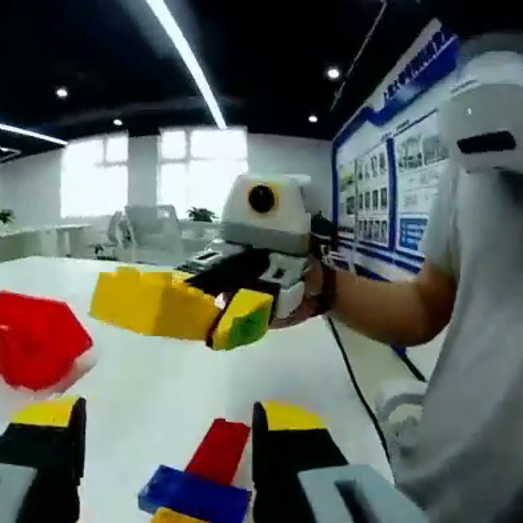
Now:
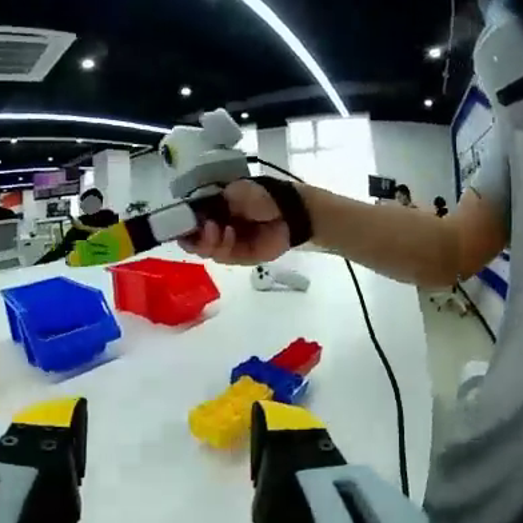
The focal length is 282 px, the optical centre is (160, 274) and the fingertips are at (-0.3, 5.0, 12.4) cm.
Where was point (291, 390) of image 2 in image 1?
[228, 516]
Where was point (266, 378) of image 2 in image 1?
[193, 503]
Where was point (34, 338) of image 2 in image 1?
out of view
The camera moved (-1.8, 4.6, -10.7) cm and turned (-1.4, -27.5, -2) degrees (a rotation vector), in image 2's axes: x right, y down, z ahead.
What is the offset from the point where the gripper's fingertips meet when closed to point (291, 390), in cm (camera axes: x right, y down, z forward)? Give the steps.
In image 1: (228, 516)
Lens distortion: too large to triangulate
Depth ≈ 19.6 cm
Right of the camera ≈ 10.6 cm
Down from the camera ≈ 9.3 cm
From the fingertips = (right, down, depth) - fingertips = (10.6, 9.3, 19.6) - (-0.3, 5.0, 12.4) = (10.9, 4.3, 7.2) cm
If I closed now, would that point be between the fingertips? no
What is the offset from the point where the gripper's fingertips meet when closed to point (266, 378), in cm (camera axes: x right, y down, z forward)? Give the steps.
In image 1: (193, 503)
Lens distortion: too large to triangulate
Depth ≈ 21.4 cm
Right of the camera ≈ 8.9 cm
Down from the camera ≈ 8.7 cm
From the fingertips = (right, down, depth) - fingertips = (8.9, 8.7, 21.4) - (-0.3, 5.0, 12.4) = (9.2, 3.7, 9.0) cm
If I closed now, would that point be between the fingertips? no
